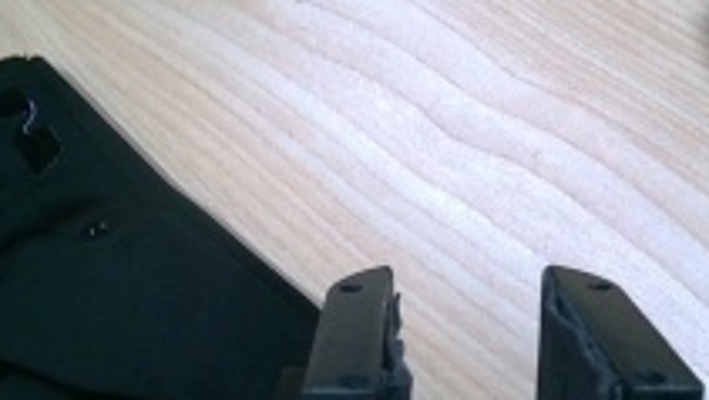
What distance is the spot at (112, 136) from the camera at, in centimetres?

21.2

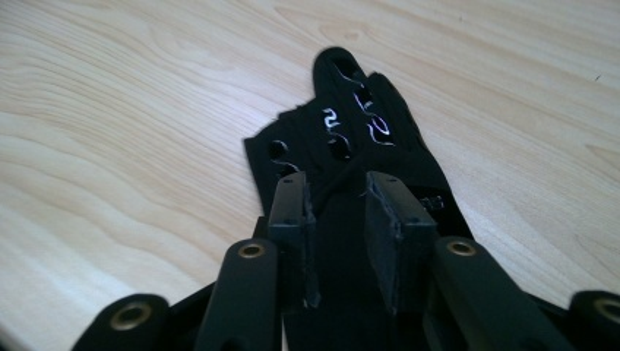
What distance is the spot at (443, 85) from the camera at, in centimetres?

20.3

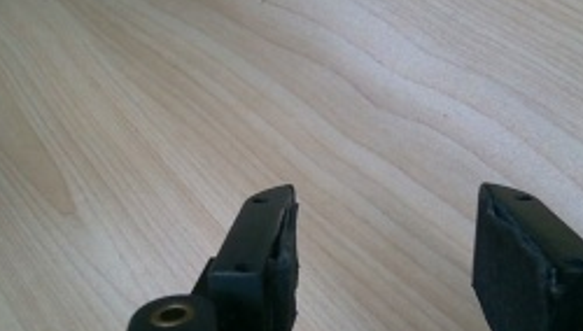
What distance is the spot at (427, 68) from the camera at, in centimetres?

18.1

